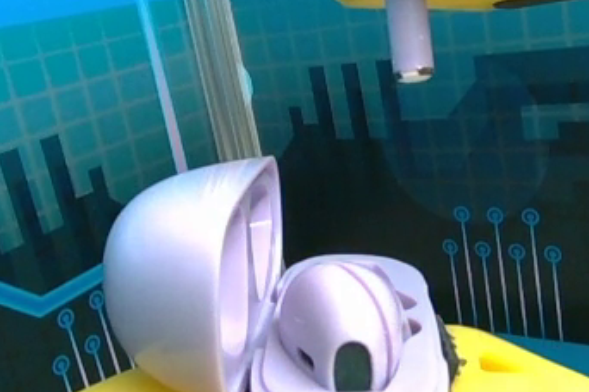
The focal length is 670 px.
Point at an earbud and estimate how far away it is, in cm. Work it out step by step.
Position in the image: (338, 313)
Edges: (341, 262), (341, 391)
Apparent size = 391 - 262 = 129 px
Real size ≈ 1.5 cm
Distance = focal length × real size / apparent size = 670 × 1.5 / 129 = 7.8 cm
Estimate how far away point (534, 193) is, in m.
0.655
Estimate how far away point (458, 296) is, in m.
0.735
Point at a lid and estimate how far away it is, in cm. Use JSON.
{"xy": [193, 255], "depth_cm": 7.6}
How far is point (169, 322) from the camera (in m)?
0.075
